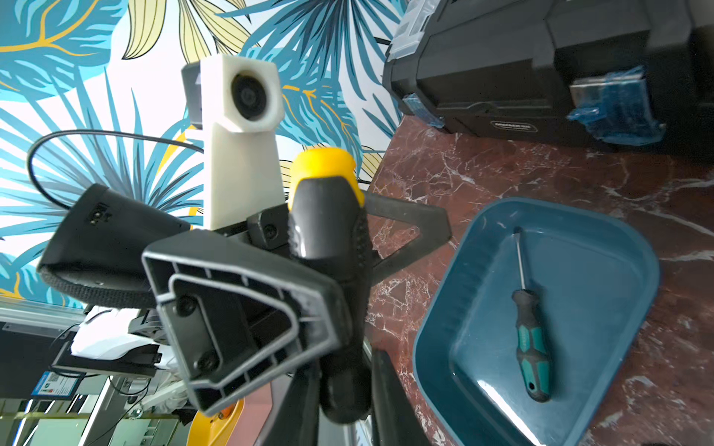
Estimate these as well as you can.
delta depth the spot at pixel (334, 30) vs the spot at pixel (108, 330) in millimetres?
321 millimeters

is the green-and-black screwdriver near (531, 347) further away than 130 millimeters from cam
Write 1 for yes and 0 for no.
1

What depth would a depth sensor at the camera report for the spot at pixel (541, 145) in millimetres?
345 millimeters

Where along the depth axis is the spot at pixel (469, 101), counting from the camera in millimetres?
324 millimeters

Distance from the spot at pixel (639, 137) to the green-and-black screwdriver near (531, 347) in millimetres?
200 millimeters

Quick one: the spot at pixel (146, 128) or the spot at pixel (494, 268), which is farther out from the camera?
The spot at pixel (146, 128)

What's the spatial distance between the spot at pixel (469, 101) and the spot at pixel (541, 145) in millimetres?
121 millimeters

